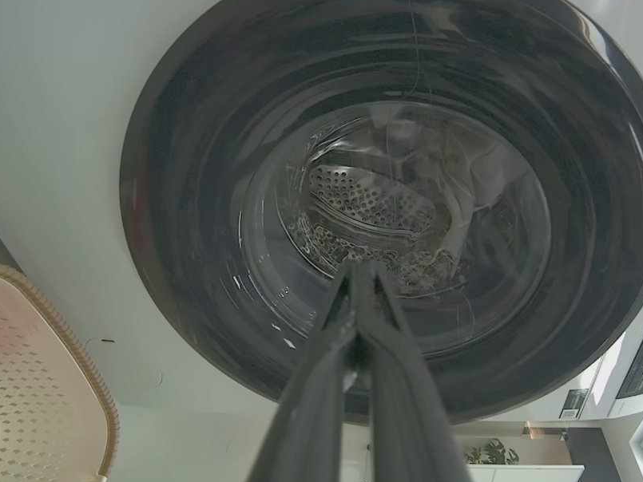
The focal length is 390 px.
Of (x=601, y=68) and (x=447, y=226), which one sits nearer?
(x=601, y=68)

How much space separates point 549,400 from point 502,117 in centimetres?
35.2

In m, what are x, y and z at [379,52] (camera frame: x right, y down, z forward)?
(0.041, -0.132, 0.273)

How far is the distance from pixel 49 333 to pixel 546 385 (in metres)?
0.519

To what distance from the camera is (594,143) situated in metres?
0.269

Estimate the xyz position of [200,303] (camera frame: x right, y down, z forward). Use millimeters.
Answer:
(-123, 65, 408)

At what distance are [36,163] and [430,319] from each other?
0.433m

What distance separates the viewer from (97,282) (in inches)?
18.26

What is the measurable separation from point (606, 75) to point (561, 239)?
138 mm

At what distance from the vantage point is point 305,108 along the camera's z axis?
0.316 m

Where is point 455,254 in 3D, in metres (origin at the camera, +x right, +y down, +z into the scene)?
(0.145, 0.014, 0.409)

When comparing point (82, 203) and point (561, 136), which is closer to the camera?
point (561, 136)

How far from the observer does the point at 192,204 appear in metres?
0.358

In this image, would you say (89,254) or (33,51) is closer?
(33,51)

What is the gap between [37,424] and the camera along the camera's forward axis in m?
0.455

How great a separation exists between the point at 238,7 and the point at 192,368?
0.439 meters

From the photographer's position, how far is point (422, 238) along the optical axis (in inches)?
16.24

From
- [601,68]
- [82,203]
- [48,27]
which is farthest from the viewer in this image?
[82,203]

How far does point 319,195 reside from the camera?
0.404 metres

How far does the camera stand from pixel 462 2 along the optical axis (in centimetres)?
23.9

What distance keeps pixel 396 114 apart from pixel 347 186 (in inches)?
3.72

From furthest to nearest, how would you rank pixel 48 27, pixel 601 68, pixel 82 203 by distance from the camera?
pixel 82 203 > pixel 48 27 > pixel 601 68

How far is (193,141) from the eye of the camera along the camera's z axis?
0.323 meters
